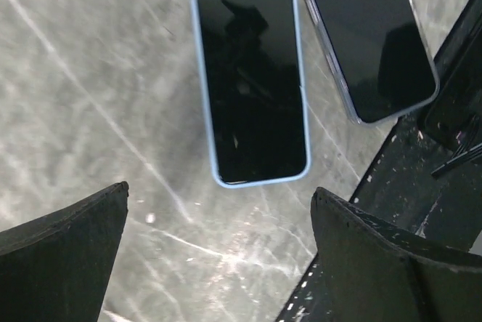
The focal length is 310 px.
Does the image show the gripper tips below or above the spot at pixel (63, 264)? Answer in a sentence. In the image, the gripper tips are above the spot at pixel (63, 264).
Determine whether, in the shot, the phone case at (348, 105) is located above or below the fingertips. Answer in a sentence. In the shot, the phone case at (348, 105) is above the fingertips.
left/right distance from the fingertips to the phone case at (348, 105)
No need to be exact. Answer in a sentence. The left/right gap between the gripper fingers and the phone case at (348, 105) measures 10 centimetres right.
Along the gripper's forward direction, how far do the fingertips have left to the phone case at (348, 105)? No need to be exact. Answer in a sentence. Ignoring sideways offset, the phone case at (348, 105) is ahead of the fingertips along the tool axis by 10 centimetres.
